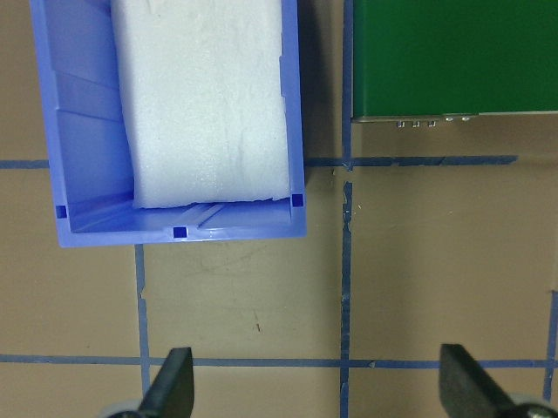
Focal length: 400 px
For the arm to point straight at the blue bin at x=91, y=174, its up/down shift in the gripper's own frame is 7 centimetres up.
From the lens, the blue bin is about 36 centimetres away.
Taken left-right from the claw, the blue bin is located 18 centimetres to the left.
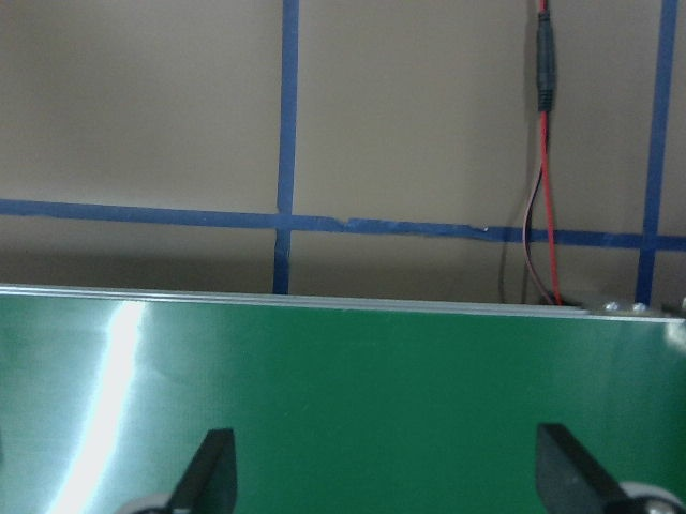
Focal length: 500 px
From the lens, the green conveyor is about 26 centimetres away.
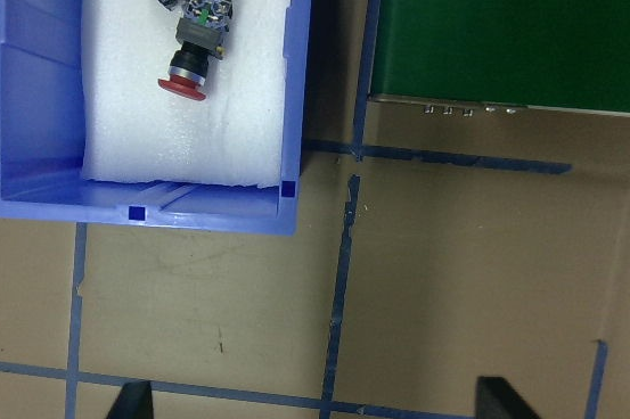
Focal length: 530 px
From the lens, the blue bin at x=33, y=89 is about 37 centimetres away.
